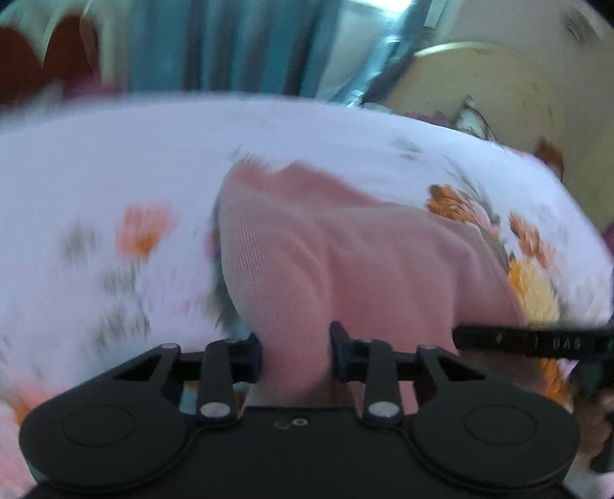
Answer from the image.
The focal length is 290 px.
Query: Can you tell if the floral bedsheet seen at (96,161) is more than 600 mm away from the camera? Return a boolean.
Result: false
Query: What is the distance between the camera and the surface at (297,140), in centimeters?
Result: 32.1
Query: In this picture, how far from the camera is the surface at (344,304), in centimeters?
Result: 16.7
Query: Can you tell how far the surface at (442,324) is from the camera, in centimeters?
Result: 18.2
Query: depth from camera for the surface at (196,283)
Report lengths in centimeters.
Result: 18.8
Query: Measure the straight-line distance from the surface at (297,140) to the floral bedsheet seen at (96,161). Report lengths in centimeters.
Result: 23.8
